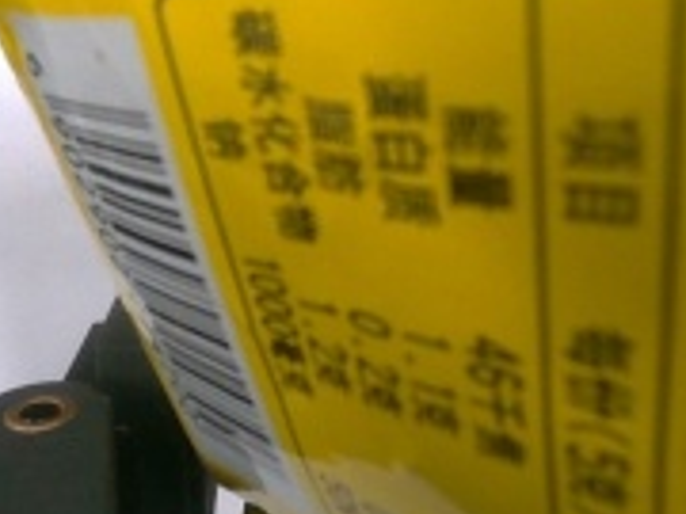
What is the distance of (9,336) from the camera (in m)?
0.195

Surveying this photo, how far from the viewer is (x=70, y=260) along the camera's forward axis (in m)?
0.207

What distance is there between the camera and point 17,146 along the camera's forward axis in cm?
23.6

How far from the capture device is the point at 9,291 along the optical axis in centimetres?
20.4
